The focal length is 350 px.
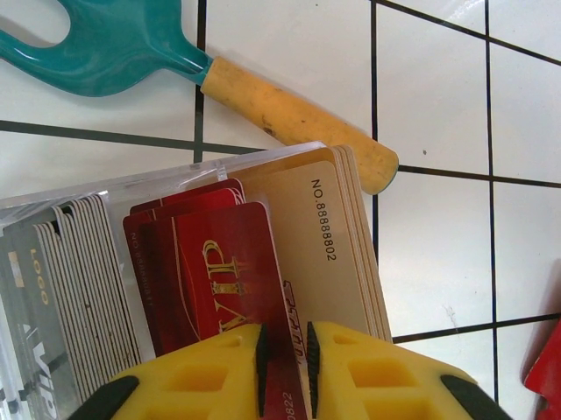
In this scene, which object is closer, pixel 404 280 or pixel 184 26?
pixel 184 26

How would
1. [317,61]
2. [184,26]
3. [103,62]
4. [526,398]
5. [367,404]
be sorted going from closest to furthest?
[367,404]
[103,62]
[184,26]
[317,61]
[526,398]

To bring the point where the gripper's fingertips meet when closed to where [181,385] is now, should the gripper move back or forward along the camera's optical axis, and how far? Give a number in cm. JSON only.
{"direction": "back", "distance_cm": 2.2}

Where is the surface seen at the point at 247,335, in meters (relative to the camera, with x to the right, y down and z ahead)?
(-0.008, 0.029, 0.081)

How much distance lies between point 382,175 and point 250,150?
65mm

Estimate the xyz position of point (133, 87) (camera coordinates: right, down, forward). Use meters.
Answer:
(-0.063, -0.054, 0.147)

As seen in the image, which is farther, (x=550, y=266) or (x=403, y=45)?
(x=550, y=266)

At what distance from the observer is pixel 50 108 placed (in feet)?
0.441

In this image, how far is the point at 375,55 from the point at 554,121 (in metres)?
0.176

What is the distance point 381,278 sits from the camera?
19.6cm

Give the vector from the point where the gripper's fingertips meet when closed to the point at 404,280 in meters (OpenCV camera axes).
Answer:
(0.071, 0.005, 0.109)

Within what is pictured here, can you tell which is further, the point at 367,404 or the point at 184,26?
the point at 184,26

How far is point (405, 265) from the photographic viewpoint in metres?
0.203

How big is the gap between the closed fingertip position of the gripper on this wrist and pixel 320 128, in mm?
99

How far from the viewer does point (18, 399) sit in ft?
0.412

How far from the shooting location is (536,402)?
0.244m

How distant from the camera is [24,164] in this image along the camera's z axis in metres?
0.130

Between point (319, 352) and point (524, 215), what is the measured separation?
9.57 inches

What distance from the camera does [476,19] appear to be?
239 millimetres

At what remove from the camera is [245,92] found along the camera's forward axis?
0.148m

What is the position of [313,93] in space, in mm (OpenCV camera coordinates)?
(18, -64, 183)

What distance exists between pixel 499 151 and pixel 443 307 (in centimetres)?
11.8

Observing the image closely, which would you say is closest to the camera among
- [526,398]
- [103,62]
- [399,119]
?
[103,62]

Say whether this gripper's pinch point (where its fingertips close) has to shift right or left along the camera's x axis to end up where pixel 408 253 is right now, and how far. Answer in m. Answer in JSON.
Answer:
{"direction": "right", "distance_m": 0.073}

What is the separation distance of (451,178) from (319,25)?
0.124 meters

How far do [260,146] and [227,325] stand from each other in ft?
0.315

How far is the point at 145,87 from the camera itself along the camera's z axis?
14.9 centimetres
